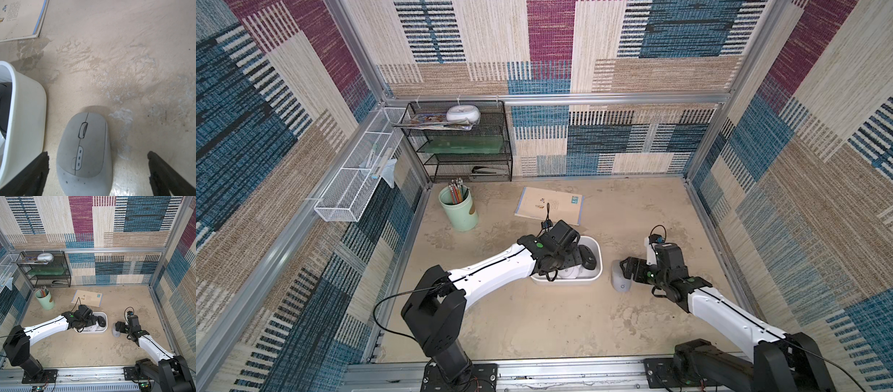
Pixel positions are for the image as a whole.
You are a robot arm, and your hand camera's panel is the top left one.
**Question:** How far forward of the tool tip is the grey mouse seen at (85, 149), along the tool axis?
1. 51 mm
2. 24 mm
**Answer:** 2

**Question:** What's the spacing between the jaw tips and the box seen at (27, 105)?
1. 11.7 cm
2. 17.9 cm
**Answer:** 1

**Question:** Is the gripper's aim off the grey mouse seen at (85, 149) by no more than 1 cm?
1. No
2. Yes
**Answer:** 1

